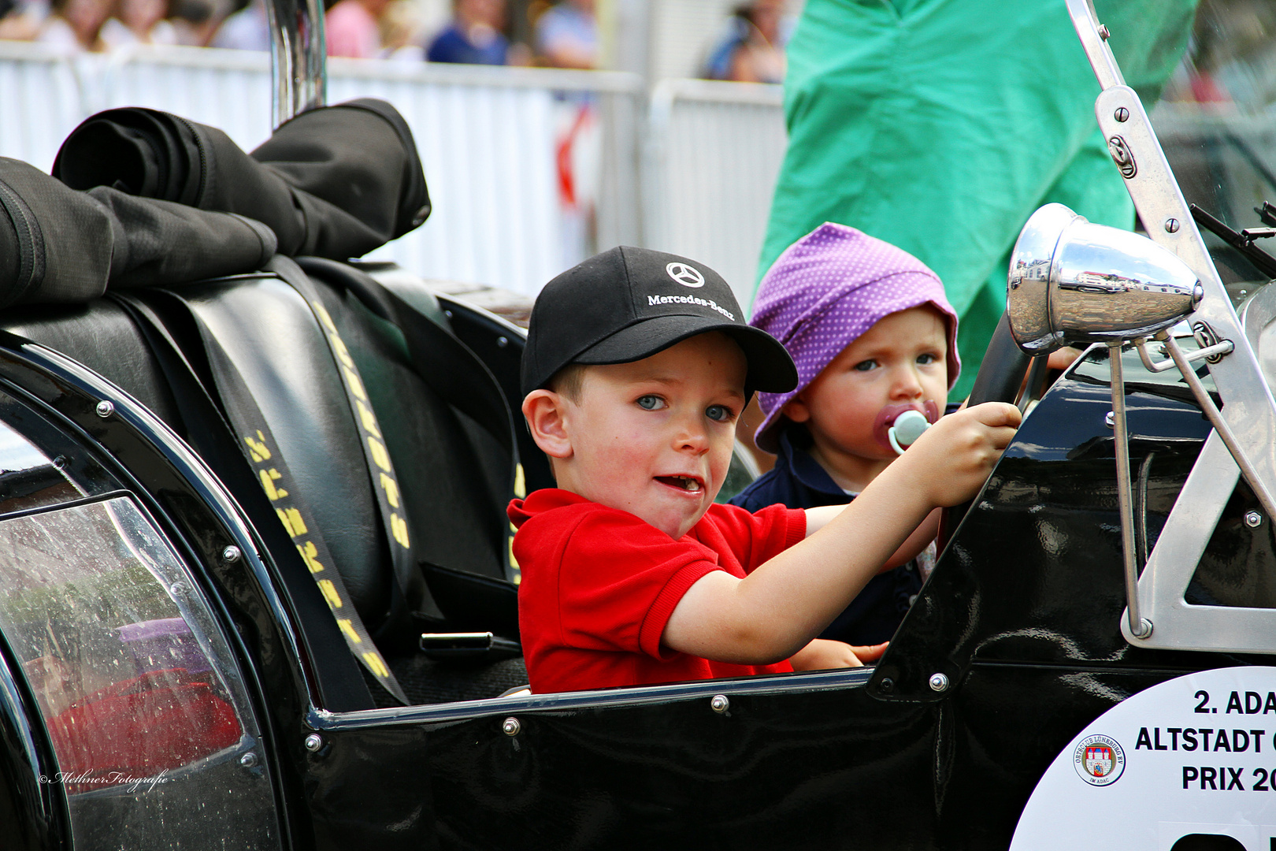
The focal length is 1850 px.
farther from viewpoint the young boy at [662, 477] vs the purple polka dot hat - the purple polka dot hat
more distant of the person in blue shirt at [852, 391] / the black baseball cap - the person in blue shirt
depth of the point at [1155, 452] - 1.16 m
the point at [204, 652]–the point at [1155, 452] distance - 0.64 m
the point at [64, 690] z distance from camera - 1.23 m
